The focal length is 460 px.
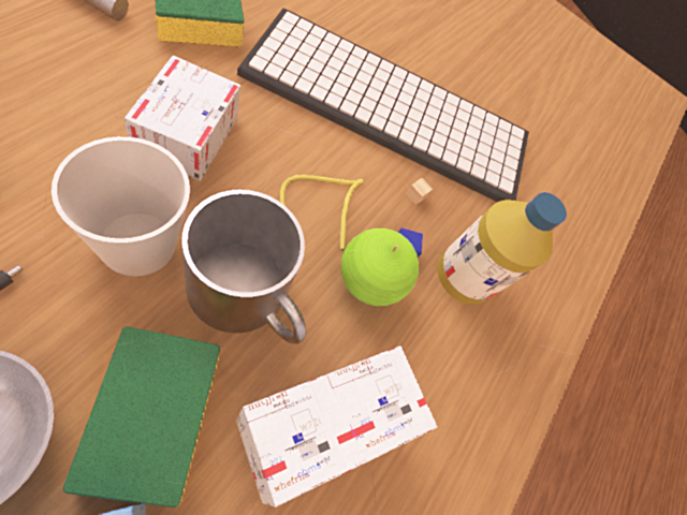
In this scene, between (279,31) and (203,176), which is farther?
(279,31)

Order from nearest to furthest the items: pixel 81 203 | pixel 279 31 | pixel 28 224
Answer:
pixel 81 203
pixel 28 224
pixel 279 31

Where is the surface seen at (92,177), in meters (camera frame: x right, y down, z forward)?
(-0.197, -0.063, 0.361)

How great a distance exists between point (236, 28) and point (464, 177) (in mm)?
313

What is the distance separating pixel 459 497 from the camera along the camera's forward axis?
1.289 ft

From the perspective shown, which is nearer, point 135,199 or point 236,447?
point 236,447

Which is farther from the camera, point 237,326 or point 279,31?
point 279,31

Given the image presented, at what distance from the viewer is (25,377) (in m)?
0.329

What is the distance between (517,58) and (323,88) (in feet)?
1.134

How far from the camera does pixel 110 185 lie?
380 millimetres

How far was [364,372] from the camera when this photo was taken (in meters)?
0.341

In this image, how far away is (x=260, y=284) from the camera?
423mm

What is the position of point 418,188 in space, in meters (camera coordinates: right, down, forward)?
(0.082, -0.076, 0.507)

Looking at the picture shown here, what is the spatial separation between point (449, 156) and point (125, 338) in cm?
39.5

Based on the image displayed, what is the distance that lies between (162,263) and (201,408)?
133 mm

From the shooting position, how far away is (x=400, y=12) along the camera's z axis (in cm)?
66.7

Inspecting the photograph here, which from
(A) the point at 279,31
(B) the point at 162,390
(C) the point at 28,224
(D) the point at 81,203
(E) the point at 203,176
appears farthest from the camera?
(A) the point at 279,31

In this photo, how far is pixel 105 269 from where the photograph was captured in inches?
15.53

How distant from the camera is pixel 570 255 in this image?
550 mm

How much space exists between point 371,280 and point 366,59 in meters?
0.323

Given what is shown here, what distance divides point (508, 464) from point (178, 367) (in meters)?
0.302

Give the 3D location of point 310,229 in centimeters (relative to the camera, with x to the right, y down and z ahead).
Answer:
(-3.3, -2.9, 46.8)

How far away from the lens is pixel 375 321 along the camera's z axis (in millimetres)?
443
